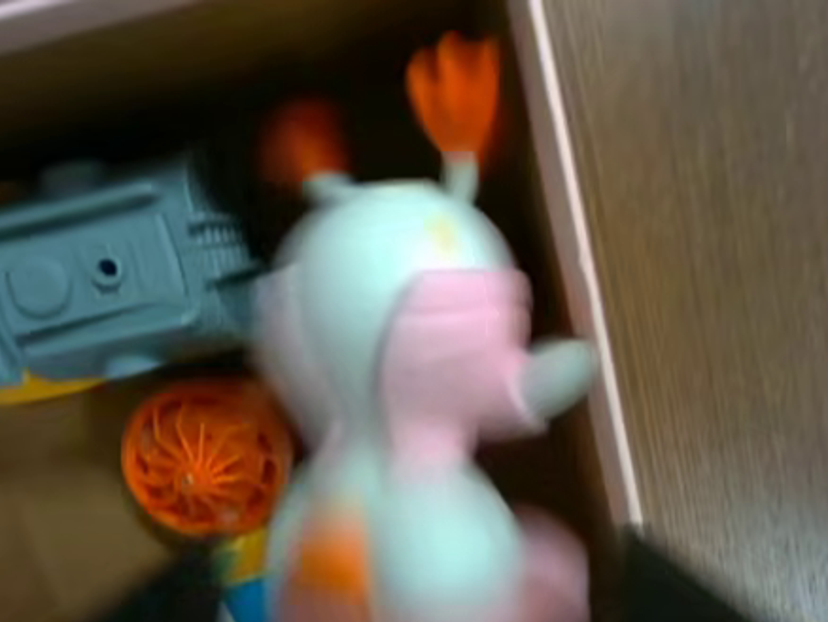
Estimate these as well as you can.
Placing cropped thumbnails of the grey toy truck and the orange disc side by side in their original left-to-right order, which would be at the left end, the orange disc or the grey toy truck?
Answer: The grey toy truck
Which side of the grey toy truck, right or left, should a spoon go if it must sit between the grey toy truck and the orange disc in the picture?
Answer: Right
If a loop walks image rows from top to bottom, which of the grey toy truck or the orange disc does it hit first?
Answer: The grey toy truck
